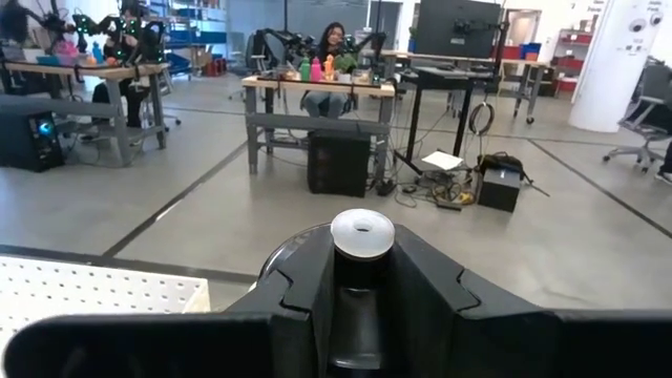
I'd like to know the width of the white cap located at (362, 233).
A. 40 millimeters B. 18 millimeters
B. 18 millimeters
How far is the white cap located at (362, 233) from me, looking through this camera?
A. 43 millimeters B. 148 millimeters C. 98 millimeters D. 65 millimeters
C. 98 millimeters
